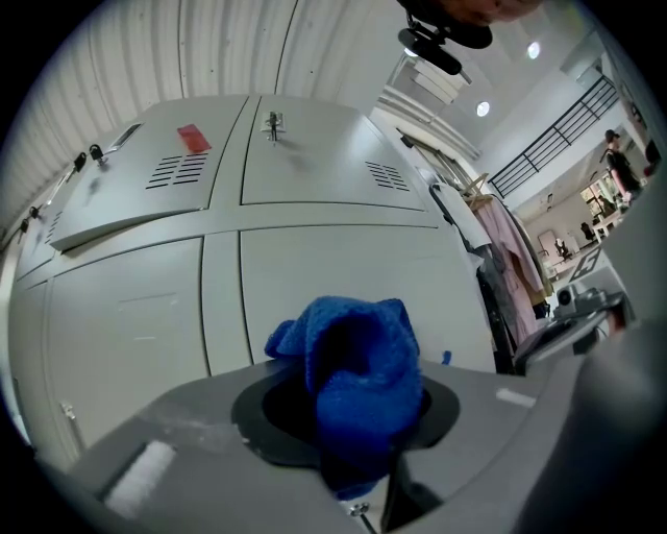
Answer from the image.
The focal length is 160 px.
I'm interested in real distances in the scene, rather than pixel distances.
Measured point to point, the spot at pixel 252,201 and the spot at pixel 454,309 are 0.26 m apart.
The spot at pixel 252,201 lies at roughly 0.13 m from the camera.
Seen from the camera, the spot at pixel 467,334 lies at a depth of 0.16 m.
